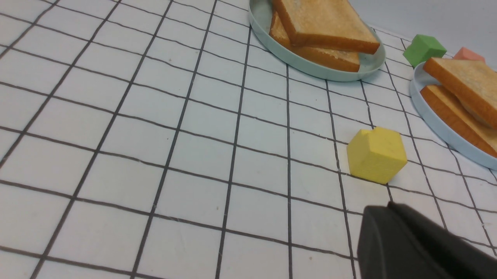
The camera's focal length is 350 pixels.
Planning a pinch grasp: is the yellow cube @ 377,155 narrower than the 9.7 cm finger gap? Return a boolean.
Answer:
True
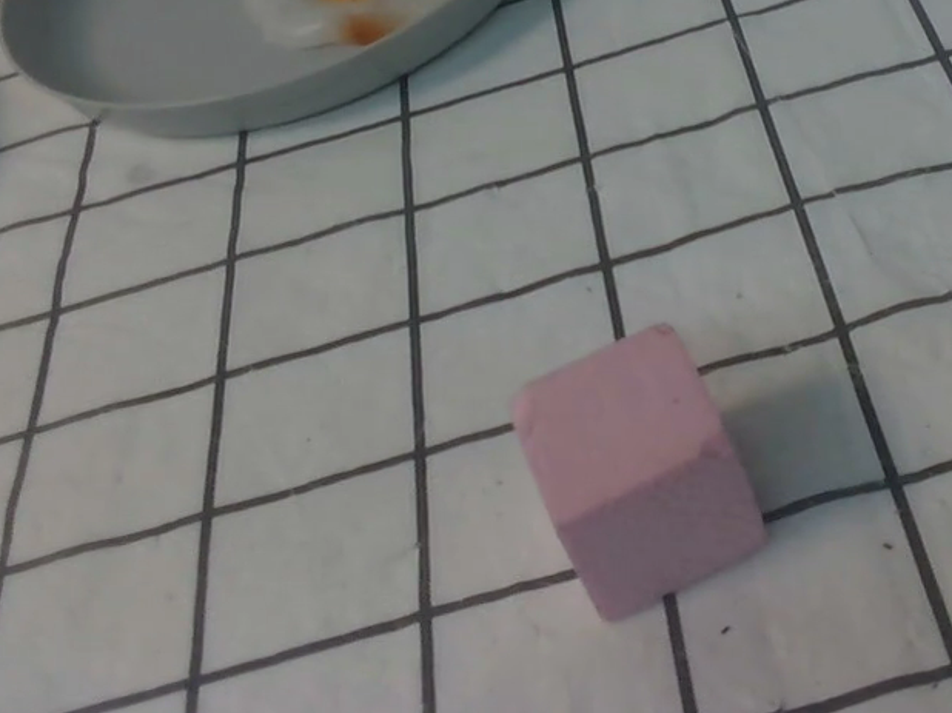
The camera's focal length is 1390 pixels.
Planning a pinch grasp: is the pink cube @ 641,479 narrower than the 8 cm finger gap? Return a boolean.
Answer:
True
